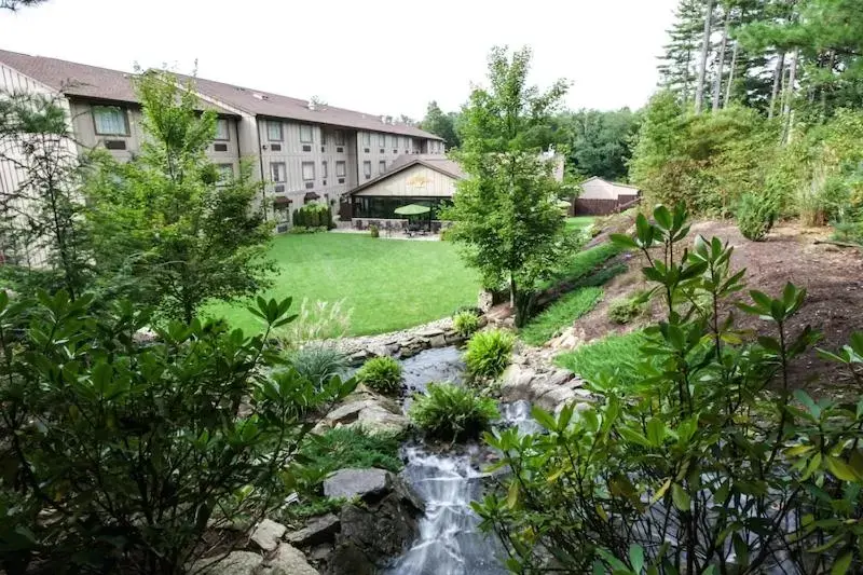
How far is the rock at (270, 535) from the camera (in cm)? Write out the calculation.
Edge pixels: (278, 522), (262, 550)
True size ≈ 22.0 cm
Size in the image = √((278 − 262)² + (550 − 522)²) = 32 px
Focal length ≈ 470 px
Depth = focal length × true size / size in the image = 470 × 22.0 / 32 = 323.1 cm
